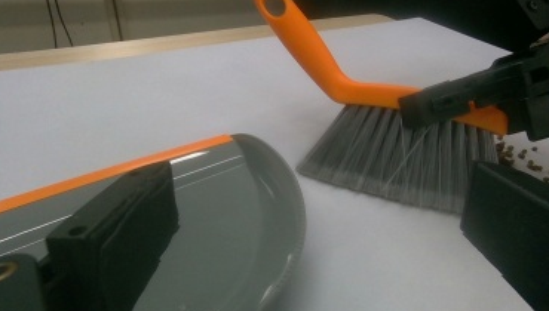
Q: Tell me the distance between the camera and the spot at (x=165, y=64). [centimetres] Format: JSON
A: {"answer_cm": 35.5}
Q: Tell me the distance between the camera and the bristles at (x=393, y=154). [centimetres] Format: JSON
A: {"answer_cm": 22.3}
Q: Tell me the distance between the camera and the dustpan at (x=211, y=221). [centimetres] Format: JSON
A: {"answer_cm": 19.6}
Q: Tell me the distance between the camera and the spot at (x=388, y=73). [centimetres] Format: JSON
A: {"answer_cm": 40.0}
Q: Tell me the distance between the camera and the spot at (x=276, y=276). [centimetres] Format: JSON
A: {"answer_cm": 17.0}
Q: Tell me the distance between the camera and the spot at (x=20, y=33). [centimetres] Format: JSON
A: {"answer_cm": 111.1}
